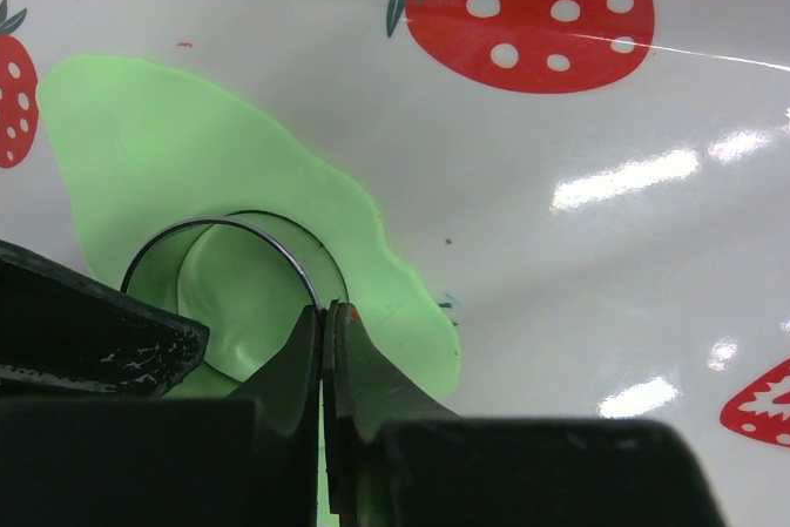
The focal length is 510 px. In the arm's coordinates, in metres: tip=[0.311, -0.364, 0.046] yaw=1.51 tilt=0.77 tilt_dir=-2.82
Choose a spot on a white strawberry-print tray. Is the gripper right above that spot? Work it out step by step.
White strawberry-print tray: pixel (567, 113)
Going straight down, the gripper lands at: (355, 298)
Offset right in the picture: about 0.061 m
Offset up in the picture: about 0.060 m
Picture right, in the arm's axes = (cos(yaw), sin(yaw)) = (cos(1.51), sin(1.51)) = (0.061, 0.998)
Picture up, in the arm's axes = (-sin(yaw), cos(yaw)) = (-0.998, 0.061)
Move = offset right * picture right + offset up * picture up = 0.061 * (0.061, 0.998) + 0.060 * (-0.998, 0.061) = (-0.056, 0.065) m
Target = tip + move = (0.311, -0.364) + (-0.056, 0.065) = (0.255, -0.299) m
Length of the move = sqrt((-0.056)^2 + 0.065^2) = 0.086 m
Lined up (within 0.02 m)? 0.086 >= 0.02, so no
